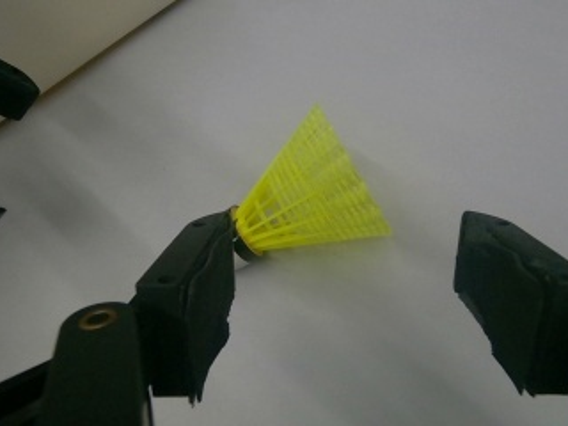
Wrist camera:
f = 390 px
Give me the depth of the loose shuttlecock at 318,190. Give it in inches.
6 in
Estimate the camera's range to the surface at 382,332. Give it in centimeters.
16 cm
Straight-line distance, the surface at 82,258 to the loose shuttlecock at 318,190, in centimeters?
13 cm
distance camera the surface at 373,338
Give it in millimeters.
159 mm
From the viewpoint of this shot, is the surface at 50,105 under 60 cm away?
yes
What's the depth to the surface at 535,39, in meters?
0.23 m
